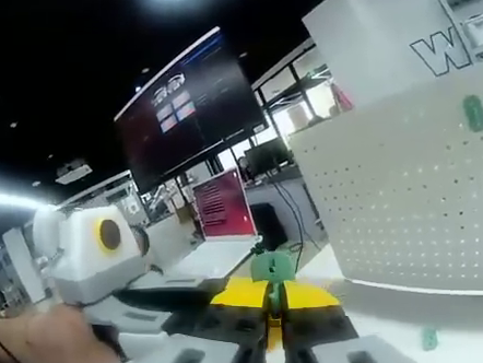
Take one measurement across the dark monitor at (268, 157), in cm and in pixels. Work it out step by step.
Physical size ≈ 38.7 cm
Opposite edges: (262, 143), (273, 168)
Apparent size = √((273 − 262)² + (168 − 143)²) = 27 px
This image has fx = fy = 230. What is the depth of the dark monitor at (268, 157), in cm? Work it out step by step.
Distance from the camera = focal length × physical size / apparent size = 230 × 38.7 / 27 = 329.7 cm
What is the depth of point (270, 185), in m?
2.754
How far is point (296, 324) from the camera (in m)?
0.066
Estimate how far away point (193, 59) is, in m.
0.625
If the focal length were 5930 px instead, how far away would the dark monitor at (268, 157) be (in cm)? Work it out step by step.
Distance from the camera = focal length × physical size / apparent size = 5930 × 38.7 / 27 = 8499.7 cm
